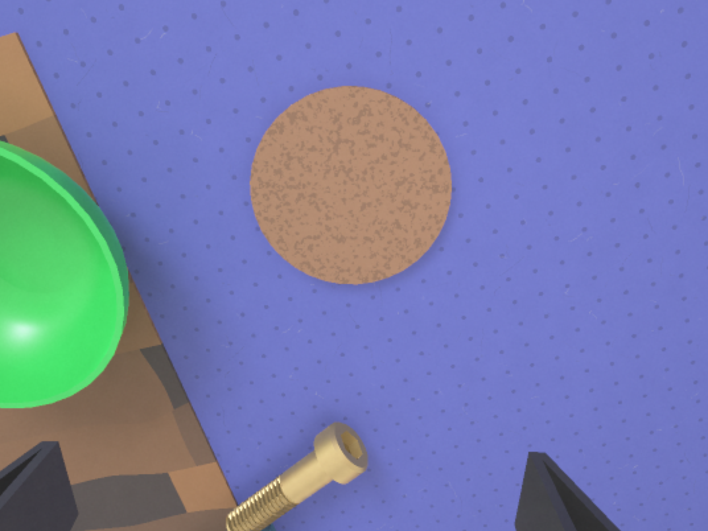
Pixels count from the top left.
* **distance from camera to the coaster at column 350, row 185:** 0.25 metres
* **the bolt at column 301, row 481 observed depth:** 0.29 metres
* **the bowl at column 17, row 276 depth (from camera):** 0.27 metres
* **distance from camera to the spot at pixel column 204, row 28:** 0.23 metres
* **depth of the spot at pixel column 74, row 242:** 0.26 metres
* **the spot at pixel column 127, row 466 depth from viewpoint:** 0.32 metres
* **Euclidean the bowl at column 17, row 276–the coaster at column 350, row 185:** 0.17 metres
